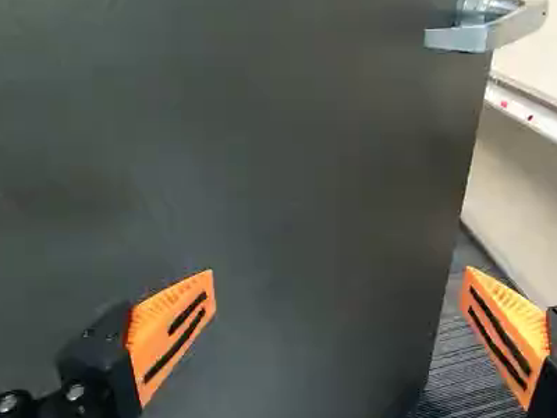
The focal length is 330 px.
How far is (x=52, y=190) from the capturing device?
0.196m

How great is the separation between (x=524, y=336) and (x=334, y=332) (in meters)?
0.358

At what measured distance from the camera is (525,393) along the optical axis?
0.362 ft

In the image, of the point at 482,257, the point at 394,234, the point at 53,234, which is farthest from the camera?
the point at 482,257

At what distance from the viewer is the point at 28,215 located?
195 millimetres

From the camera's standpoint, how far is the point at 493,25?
0.260 meters

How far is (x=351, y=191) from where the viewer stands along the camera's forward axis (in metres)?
0.343

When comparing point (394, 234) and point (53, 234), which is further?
point (394, 234)

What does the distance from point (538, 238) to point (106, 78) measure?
1.313 metres

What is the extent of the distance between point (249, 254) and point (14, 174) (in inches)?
6.49

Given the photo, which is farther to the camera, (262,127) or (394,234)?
(394,234)

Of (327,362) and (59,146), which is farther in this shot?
(327,362)

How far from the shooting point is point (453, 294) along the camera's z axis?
46.61 inches

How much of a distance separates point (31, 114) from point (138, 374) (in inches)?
5.21

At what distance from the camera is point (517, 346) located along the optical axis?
0.383 feet

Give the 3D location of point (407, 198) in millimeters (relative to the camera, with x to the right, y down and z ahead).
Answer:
(170, -14, 418)

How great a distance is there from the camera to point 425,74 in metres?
0.333

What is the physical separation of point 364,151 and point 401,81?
0.079 metres

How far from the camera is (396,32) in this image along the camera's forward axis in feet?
0.933

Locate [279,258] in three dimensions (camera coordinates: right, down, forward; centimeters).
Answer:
(0.2, 4.7, 32.1)

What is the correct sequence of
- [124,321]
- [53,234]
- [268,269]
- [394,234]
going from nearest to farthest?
[124,321]
[53,234]
[268,269]
[394,234]

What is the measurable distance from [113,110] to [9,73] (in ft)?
0.143

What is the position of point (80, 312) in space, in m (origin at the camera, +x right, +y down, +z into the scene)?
(-0.125, 0.066, 0.234)
